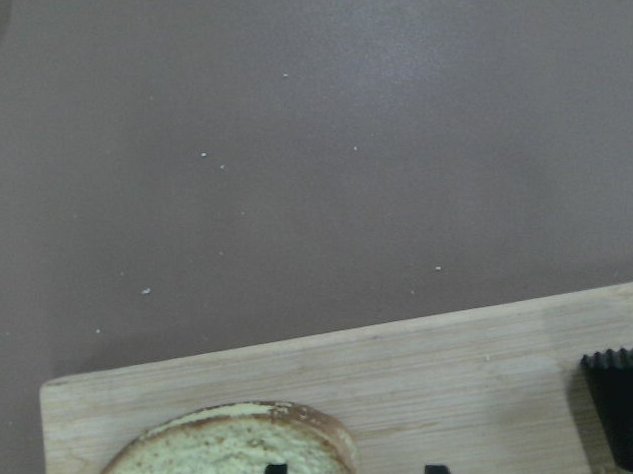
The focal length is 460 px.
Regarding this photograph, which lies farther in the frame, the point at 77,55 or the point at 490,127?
the point at 77,55

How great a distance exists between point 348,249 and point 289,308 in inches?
1.48

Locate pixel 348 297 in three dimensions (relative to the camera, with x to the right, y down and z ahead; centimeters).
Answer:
(1.4, 2.7, 20.8)

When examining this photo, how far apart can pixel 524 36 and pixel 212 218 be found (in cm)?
17.0

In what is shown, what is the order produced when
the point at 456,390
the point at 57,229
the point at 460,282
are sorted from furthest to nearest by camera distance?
the point at 57,229, the point at 460,282, the point at 456,390

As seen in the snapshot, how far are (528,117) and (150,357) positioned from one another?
20.5 cm

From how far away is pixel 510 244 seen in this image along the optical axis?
204 mm

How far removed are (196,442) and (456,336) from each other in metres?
0.109

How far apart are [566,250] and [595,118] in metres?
0.062

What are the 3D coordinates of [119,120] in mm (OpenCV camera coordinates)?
(-99, -59, 233)

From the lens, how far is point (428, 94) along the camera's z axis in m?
0.218

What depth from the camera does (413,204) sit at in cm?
21.1

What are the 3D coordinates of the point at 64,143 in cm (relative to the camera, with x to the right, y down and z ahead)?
(-12.8, -4.8, 23.5)

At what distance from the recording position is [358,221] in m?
0.213

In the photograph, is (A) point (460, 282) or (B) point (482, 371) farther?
(A) point (460, 282)

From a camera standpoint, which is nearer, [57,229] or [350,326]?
[350,326]

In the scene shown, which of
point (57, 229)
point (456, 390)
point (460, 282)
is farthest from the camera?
point (57, 229)

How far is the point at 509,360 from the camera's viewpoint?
182 mm

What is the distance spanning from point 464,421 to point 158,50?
0.737 ft

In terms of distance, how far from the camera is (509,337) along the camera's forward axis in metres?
0.184

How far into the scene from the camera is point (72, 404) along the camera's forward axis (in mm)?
196

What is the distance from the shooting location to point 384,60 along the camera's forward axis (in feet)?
0.731

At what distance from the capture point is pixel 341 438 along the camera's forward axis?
0.570ft
